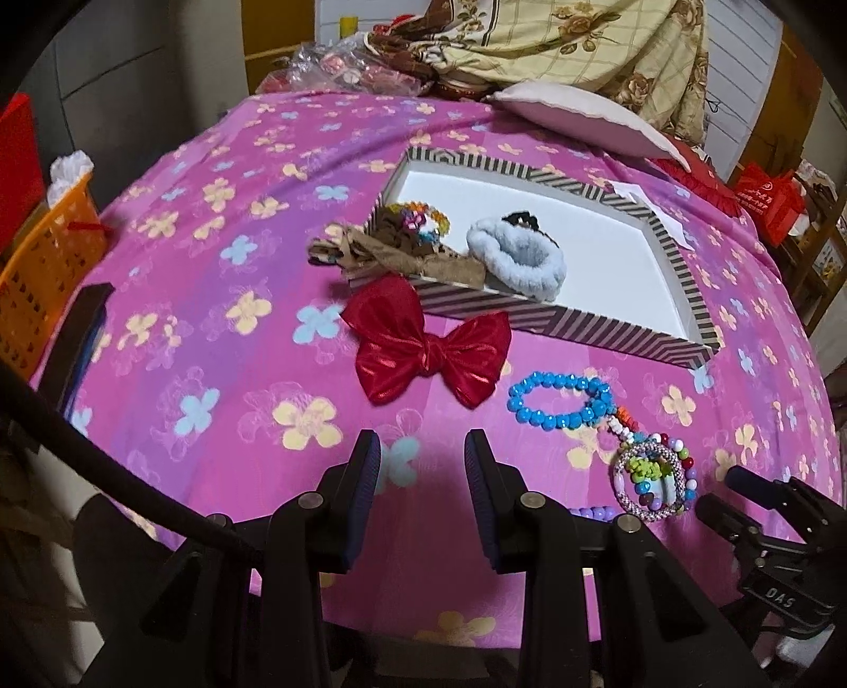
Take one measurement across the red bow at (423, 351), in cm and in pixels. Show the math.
Real span ≈ 10.2 cm
Opposite edges: (350, 326), (499, 378)
Span in the image = √((499 - 350)² + (378 - 326)²) = 158 px
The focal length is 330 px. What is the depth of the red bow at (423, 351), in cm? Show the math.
Distance = focal length × real span / span in the image = 330 × 10.2 / 158 = 21.3 cm
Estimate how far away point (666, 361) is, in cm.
23.6
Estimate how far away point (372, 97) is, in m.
0.59
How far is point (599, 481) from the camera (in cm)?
18.3
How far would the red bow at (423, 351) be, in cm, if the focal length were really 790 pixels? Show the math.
Distance = focal length × real span / span in the image = 790 × 10.2 / 158 = 51.0 cm
